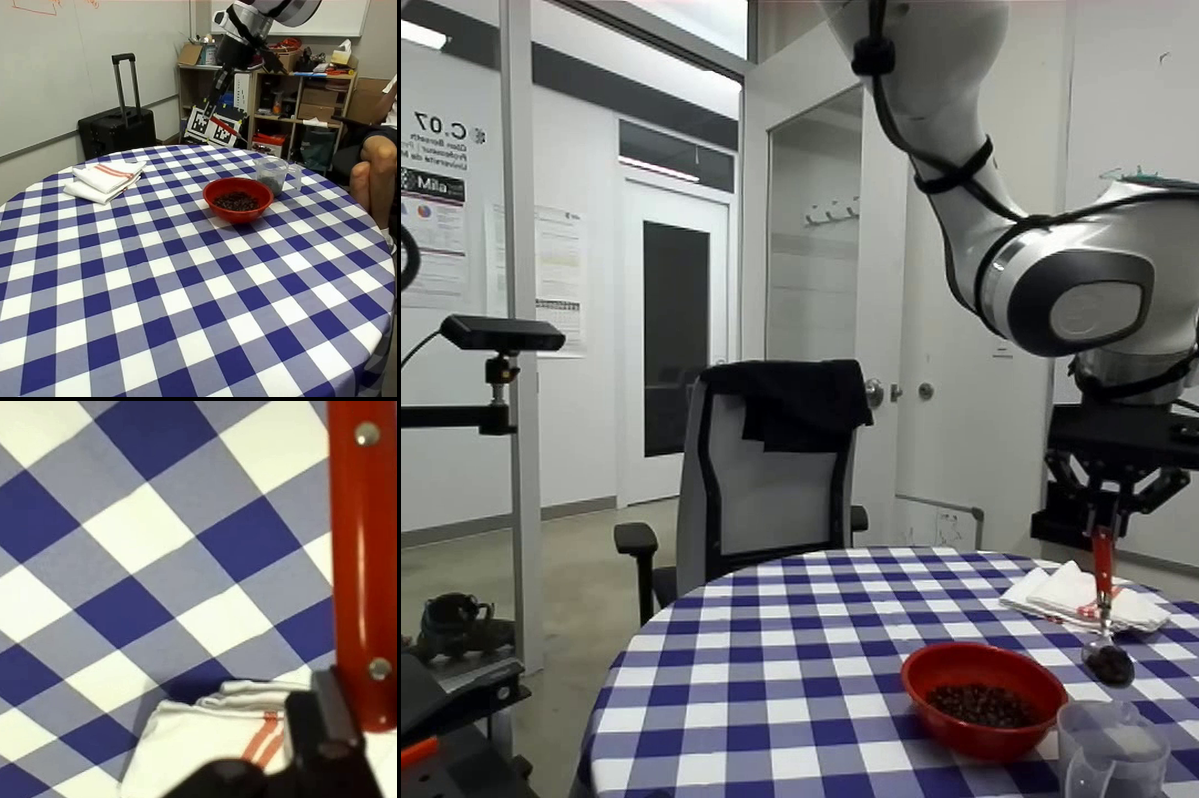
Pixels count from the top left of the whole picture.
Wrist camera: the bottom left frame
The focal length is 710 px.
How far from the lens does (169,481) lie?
0.357 m

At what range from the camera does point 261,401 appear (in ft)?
1.085

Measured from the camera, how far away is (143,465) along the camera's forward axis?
352 mm

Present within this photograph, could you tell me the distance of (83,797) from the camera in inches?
20.96

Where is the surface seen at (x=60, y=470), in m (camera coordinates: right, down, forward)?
(-0.066, -0.062, 0.353)

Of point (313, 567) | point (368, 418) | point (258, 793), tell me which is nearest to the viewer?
point (258, 793)

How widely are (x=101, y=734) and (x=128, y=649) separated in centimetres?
8.5

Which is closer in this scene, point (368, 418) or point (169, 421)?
point (368, 418)

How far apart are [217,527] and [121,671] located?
122mm

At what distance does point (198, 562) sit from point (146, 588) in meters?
0.034

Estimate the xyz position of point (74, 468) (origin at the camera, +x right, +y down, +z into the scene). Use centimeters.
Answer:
(-5.9, -6.3, 35.2)

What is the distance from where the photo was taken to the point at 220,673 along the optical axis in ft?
1.466

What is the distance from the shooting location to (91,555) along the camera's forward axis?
386mm

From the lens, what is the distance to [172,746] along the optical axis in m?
0.453

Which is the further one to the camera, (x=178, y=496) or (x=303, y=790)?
(x=178, y=496)

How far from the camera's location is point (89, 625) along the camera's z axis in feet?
1.371

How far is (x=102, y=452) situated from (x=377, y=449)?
21.1 centimetres

